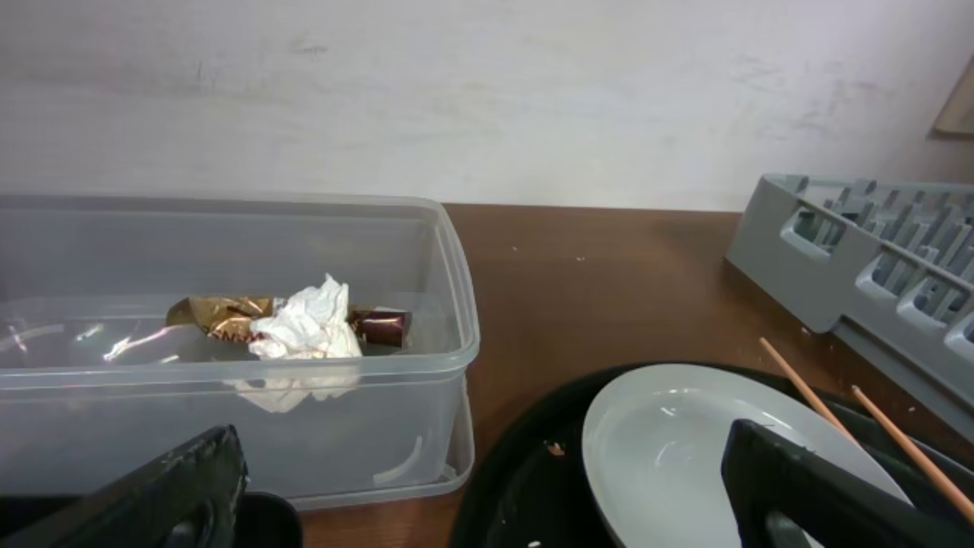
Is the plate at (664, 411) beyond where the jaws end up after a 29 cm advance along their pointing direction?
no
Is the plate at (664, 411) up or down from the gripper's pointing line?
In the end effector's frame, the vertical direction toward the plate at (664, 411) is down.
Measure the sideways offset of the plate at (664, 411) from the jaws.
Measured sideways from the fingers, the position of the plate at (664, 411) is 12.3 cm right.
